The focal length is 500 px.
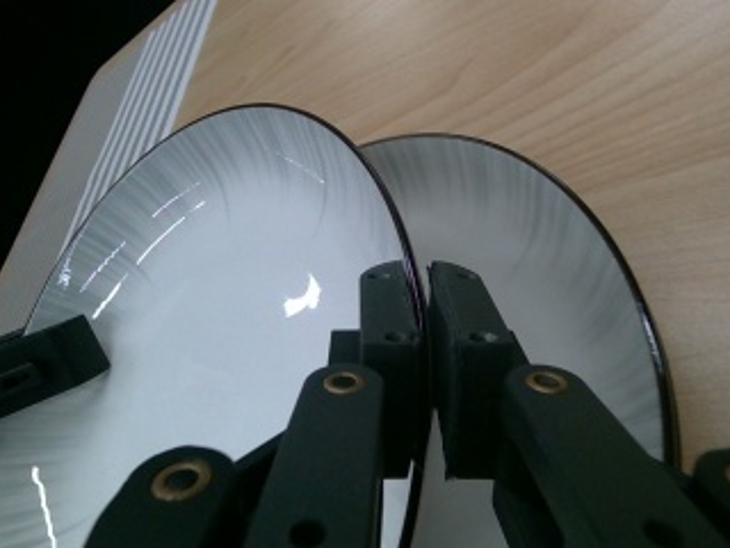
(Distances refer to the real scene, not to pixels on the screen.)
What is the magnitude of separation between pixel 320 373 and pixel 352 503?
0.023 m

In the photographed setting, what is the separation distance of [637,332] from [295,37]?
12.43 inches

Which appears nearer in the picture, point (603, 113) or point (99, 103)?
point (603, 113)

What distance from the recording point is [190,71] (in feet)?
1.477

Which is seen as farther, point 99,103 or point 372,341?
point 99,103

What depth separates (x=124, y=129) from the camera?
0.504 m

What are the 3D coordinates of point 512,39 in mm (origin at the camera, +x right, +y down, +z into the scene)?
(62, -98, 205)

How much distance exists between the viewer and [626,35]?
17.1 centimetres

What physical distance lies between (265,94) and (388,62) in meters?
0.110

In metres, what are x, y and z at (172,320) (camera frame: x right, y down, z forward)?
(-0.072, 0.018, 0.188)

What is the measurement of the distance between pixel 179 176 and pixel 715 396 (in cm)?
17.7

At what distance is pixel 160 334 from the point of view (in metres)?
0.189

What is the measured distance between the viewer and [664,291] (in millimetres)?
131

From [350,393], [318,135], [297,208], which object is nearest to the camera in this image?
[350,393]

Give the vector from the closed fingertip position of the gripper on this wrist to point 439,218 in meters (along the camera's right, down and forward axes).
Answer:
(0.013, -0.025, 0.051)

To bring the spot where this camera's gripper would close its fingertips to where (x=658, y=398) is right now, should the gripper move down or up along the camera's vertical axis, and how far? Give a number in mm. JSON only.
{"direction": "down", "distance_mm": 17}

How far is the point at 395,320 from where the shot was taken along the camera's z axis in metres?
0.081

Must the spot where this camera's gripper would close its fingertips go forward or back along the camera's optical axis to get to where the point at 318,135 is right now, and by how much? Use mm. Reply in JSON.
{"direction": "forward", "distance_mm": 27}

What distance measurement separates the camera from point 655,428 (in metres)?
0.090

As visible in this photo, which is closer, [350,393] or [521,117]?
[350,393]

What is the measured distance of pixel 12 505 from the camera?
17.1cm

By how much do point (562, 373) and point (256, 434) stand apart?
4.40 inches

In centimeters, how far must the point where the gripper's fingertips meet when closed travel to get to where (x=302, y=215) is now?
6.3

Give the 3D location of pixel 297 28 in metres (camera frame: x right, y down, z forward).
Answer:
(-0.046, -0.170, 0.342)

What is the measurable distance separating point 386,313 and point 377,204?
4.3cm

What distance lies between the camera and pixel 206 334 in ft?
0.588

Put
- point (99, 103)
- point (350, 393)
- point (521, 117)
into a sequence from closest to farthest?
point (350, 393) < point (521, 117) < point (99, 103)
